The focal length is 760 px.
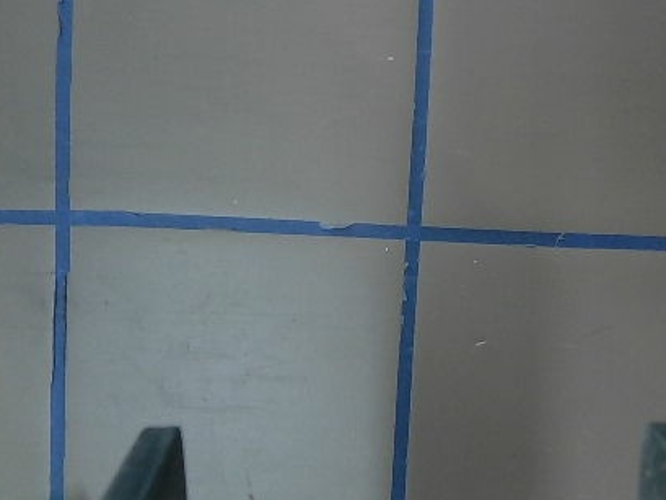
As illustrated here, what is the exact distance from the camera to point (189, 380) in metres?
0.53

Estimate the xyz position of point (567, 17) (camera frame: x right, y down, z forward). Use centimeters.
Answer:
(15.5, -15.4, 49.9)

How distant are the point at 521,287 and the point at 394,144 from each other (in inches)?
5.10

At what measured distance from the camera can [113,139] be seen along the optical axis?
51.6cm

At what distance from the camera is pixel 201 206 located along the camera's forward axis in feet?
1.70

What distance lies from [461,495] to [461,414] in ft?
0.19

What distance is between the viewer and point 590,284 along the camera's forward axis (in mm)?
511

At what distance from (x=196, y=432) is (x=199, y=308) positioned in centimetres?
8.6

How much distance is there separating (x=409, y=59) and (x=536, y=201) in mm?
127

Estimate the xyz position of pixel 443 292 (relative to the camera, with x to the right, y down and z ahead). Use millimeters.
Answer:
(75, 29, 515)

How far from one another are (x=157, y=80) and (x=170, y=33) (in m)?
0.03

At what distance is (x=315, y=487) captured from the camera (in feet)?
1.73

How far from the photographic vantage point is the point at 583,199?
0.51 m

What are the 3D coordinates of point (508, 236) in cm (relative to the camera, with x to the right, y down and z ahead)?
(11.9, -0.9, 51.1)

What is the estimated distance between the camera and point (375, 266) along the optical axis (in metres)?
0.52

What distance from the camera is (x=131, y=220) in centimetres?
52.0

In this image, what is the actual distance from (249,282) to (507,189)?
185 mm

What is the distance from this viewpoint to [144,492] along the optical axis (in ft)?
0.39
